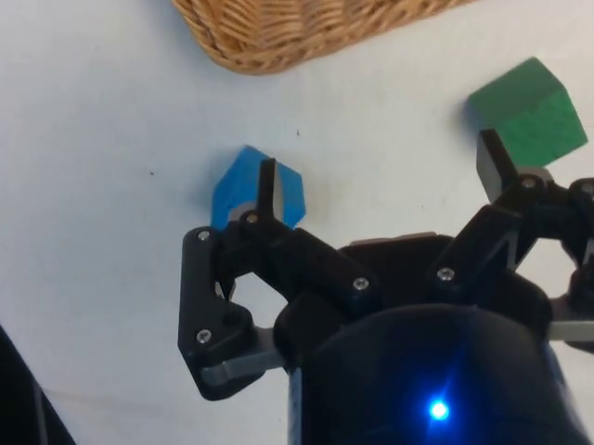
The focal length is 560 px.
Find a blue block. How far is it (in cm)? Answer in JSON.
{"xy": [243, 178], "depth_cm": 38.2}
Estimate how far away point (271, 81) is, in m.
0.38
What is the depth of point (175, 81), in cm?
37.8
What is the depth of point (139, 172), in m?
0.42
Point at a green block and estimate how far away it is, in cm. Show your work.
Location: (529, 110)
Edge pixels: (498, 77), (551, 162)
Size in the image = √((551 - 498)² + (162 - 77)²) = 100 px
True size ≈ 6.8 cm
Depth = focal length · true size / size in the image = 560 · 6.8 / 100 = 38.1 cm
